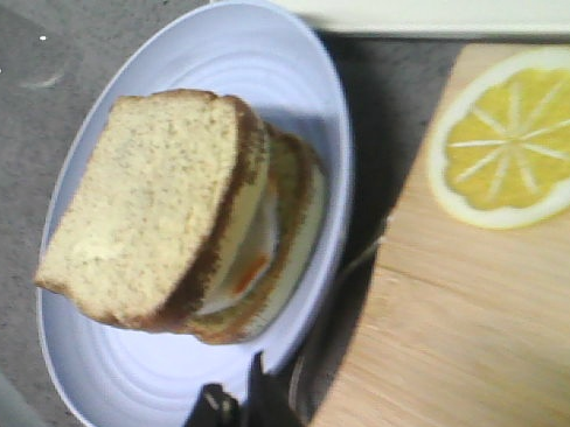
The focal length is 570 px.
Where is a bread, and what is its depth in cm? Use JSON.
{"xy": [155, 221], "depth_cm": 23.5}
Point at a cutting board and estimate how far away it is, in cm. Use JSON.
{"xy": [461, 413], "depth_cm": 18.1}
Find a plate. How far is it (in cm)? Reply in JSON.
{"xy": [132, 384], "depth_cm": 31.4}
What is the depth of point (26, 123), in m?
0.484
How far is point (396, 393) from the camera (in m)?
0.197
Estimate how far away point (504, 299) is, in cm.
17.9
